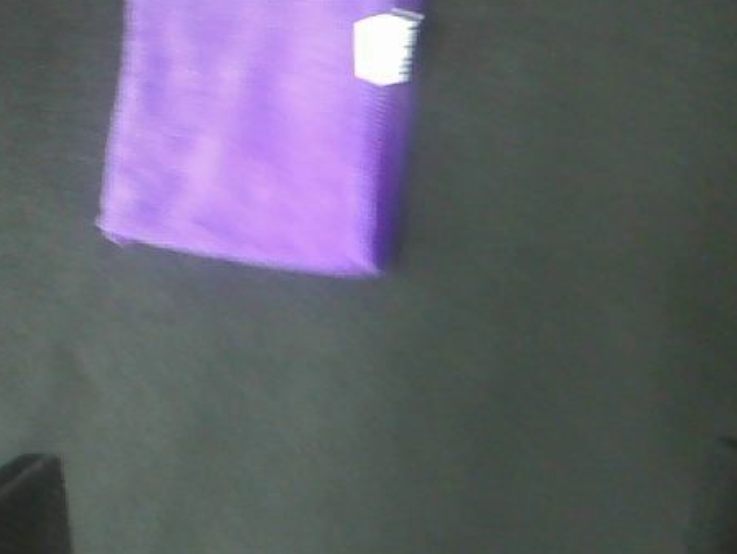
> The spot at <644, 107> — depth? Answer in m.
Approx. 0.352 meters.
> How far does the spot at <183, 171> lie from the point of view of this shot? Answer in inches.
Approx. 17.1 inches.
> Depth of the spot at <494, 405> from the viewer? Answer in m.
Approx. 0.365 meters.
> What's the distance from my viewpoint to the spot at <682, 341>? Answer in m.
Approx. 0.337 meters.
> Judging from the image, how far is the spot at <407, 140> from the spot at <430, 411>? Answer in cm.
Approx. 12.8 centimeters.
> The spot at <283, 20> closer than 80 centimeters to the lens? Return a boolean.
True
